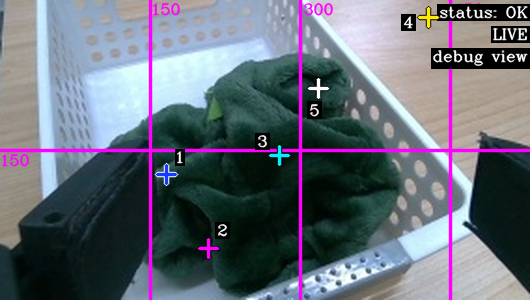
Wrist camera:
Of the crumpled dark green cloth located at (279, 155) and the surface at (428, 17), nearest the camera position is the crumpled dark green cloth located at (279, 155).
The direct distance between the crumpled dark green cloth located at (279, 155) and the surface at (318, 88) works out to 5cm.
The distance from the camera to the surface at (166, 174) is 19cm.
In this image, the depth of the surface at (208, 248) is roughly 21cm.
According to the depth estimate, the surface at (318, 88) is 21cm from the camera.
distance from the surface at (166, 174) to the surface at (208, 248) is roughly 5cm
